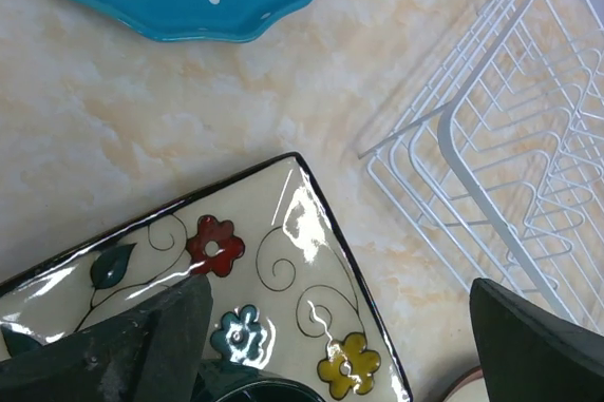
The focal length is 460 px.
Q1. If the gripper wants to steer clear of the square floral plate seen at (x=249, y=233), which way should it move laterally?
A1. right

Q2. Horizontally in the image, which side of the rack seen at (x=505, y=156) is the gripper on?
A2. left

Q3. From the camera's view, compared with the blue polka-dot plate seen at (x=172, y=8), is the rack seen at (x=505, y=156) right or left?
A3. right

